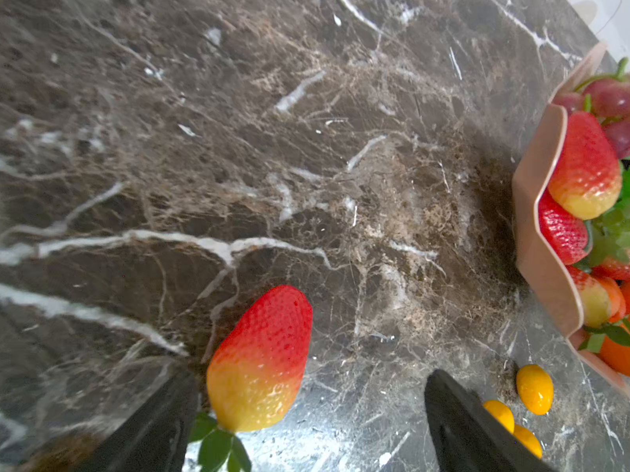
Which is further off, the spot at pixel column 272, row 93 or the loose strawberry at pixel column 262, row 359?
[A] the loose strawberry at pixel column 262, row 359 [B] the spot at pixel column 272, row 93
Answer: [B]
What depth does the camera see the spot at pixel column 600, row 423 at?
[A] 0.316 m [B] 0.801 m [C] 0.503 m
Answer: [A]
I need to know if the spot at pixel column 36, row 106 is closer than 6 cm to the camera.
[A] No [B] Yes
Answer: [A]
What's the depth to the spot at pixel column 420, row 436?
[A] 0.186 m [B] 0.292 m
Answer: [A]
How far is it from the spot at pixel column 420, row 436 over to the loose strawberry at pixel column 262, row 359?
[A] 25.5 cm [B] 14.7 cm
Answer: [B]
